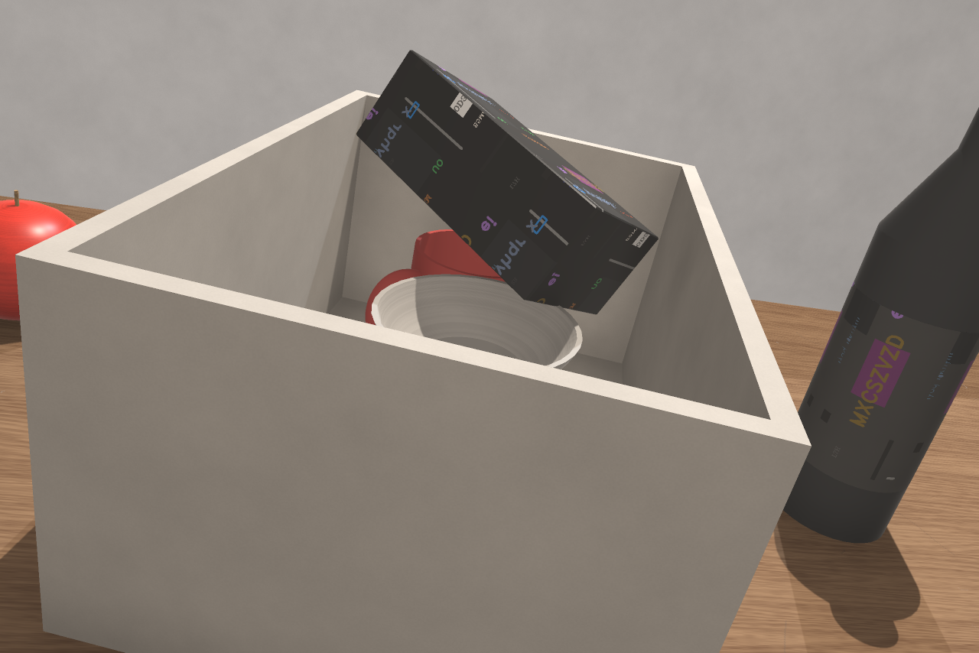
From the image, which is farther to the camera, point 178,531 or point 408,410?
point 178,531

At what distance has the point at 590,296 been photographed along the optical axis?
478 millimetres

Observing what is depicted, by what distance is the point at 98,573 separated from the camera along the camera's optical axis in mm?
310

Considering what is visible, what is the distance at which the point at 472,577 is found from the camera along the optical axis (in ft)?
0.93

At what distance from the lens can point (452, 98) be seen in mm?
457

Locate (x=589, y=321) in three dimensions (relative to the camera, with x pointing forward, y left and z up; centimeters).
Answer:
(63.8, -8.1, 0.4)

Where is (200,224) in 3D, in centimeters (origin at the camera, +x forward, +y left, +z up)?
(36.0, 13.2, 4.7)

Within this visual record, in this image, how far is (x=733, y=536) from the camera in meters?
0.26

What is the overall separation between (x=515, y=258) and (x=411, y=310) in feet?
0.23

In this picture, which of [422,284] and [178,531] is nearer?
[178,531]

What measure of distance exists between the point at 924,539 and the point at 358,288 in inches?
17.66

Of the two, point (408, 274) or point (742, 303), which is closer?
point (742, 303)

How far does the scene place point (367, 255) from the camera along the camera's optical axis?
2.103 ft

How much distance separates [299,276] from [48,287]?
0.27 metres

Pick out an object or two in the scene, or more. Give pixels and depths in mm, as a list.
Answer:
- box (504, 190): 434 mm

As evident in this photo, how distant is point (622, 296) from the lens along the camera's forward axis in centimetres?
62.5

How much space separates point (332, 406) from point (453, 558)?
0.234ft

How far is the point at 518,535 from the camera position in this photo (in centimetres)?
27.4
